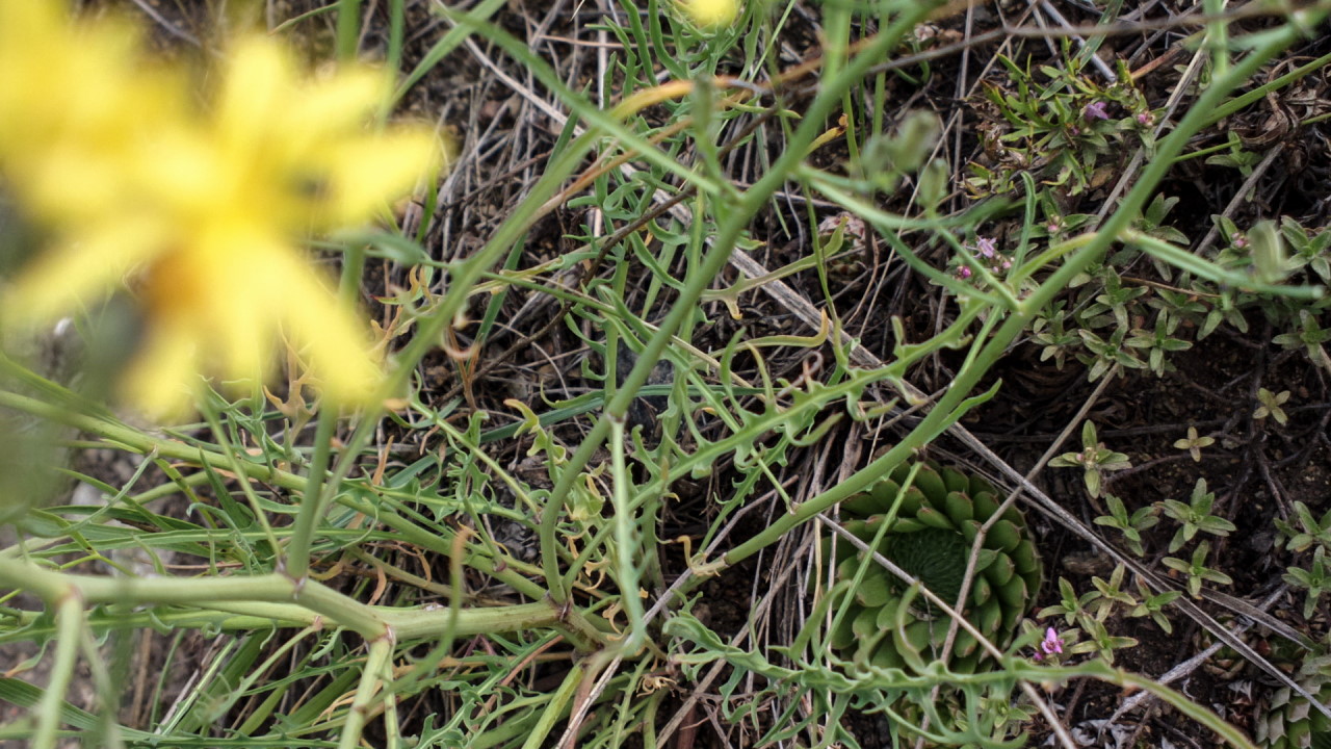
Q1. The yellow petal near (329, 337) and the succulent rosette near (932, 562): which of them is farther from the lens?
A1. The succulent rosette

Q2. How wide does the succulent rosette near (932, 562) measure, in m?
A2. 0.043 m

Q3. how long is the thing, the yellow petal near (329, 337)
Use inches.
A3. 0.5 in

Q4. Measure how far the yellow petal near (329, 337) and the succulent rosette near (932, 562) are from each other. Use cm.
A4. 15.8 cm

